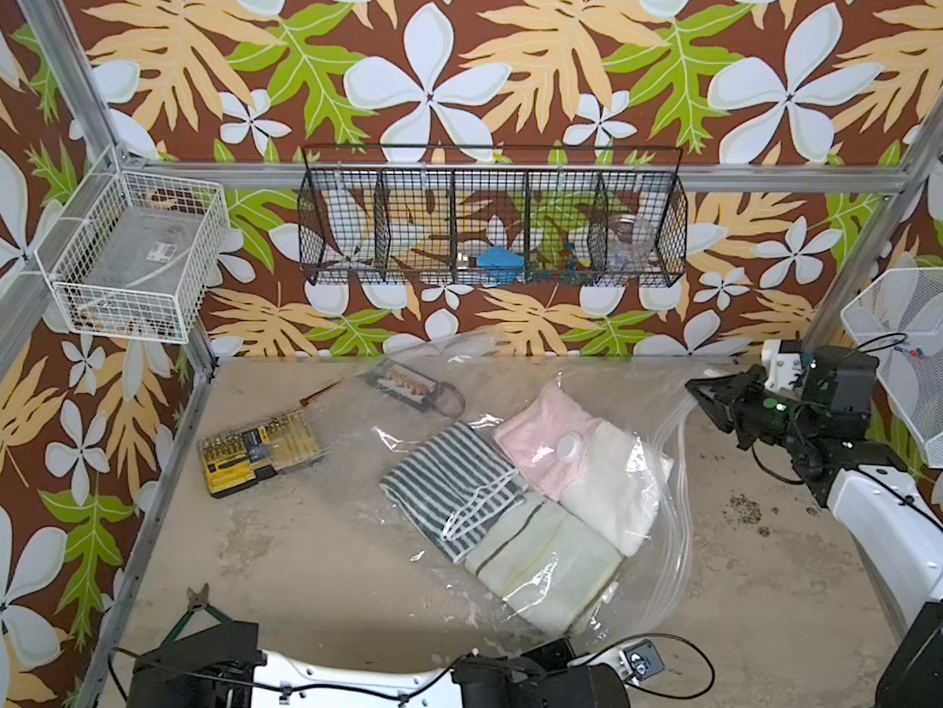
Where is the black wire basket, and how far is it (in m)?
(381, 216), 0.985 m
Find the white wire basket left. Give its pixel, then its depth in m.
(125, 248), 0.890 m
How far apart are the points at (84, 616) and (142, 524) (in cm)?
19.8
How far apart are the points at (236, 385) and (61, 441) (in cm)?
40.1
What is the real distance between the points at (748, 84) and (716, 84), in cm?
4.3
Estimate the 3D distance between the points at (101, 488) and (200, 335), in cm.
40.2
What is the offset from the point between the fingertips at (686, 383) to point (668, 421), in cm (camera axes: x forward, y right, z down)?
-2.4, -3.2, 5.1
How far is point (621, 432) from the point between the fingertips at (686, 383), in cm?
12.3
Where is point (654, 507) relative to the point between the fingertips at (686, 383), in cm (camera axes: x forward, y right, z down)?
1.7, -3.8, 16.9
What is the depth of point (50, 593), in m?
0.818
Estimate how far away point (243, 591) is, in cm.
93.5
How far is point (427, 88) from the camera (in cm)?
86.5
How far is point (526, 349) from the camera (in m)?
1.257
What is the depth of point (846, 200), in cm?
100.3
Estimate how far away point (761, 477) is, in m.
0.727
